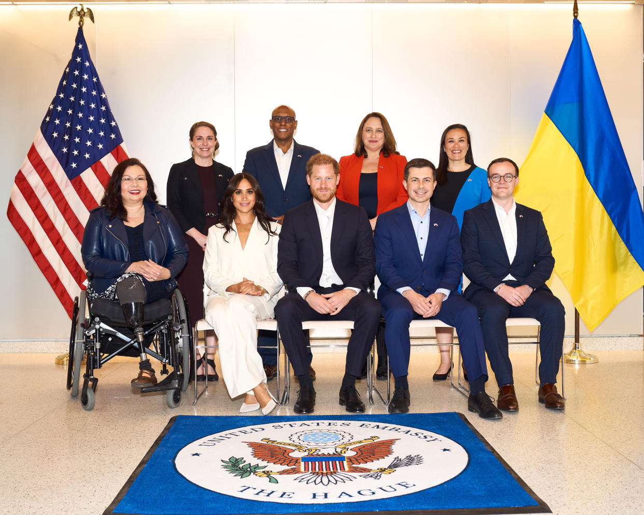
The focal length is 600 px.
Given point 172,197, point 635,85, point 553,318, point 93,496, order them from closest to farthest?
1. point 93,496
2. point 553,318
3. point 172,197
4. point 635,85

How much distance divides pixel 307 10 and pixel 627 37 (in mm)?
2989

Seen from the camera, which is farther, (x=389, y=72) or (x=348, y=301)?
(x=389, y=72)

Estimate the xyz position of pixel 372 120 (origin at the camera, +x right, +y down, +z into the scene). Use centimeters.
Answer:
(37, -100, 435)

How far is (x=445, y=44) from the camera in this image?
5586 mm

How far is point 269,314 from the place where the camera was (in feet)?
12.6

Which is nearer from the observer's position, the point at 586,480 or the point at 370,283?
the point at 586,480

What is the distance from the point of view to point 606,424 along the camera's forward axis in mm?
3244

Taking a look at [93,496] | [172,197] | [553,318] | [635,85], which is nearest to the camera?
[93,496]

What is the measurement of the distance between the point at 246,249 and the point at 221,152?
202 centimetres

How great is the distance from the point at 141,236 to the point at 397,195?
71.6 inches

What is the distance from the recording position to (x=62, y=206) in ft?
17.3

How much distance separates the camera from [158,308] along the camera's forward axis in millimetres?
3641

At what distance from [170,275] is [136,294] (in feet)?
1.21

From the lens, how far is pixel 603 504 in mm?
2217

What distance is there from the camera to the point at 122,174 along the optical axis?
12.7ft

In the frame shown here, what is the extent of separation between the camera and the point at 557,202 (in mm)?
4930

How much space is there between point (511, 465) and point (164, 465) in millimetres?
1521

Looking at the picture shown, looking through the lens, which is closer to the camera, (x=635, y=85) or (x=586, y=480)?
(x=586, y=480)

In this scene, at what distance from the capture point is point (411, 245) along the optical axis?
152 inches

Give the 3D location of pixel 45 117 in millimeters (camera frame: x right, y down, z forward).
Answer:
(-2439, -1239, 5277)

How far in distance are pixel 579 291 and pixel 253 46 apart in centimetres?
361

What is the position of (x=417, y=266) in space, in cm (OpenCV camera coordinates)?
(62, 6, 388)
